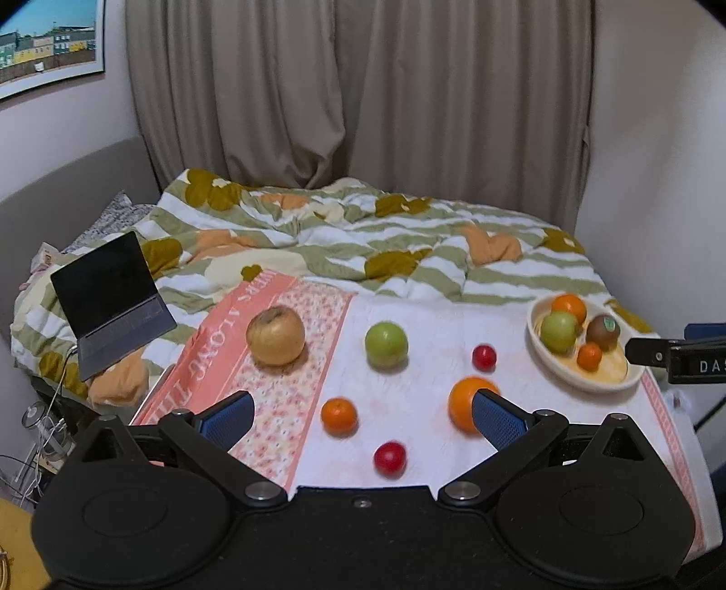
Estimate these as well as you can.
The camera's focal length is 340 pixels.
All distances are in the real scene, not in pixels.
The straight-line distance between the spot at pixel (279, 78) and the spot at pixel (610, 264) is sixty inches.
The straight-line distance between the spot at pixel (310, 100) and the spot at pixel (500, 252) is thirty-eight inches.
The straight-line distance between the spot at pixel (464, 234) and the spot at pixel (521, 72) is thirty-four inches.
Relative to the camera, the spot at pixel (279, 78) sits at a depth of forty-four inches.
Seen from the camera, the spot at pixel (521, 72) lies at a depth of forty-one inches.
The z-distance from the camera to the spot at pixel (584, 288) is thirty-four inches.
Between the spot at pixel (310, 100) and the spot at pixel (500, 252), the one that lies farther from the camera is the spot at pixel (310, 100).
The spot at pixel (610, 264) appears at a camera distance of forty-one inches.
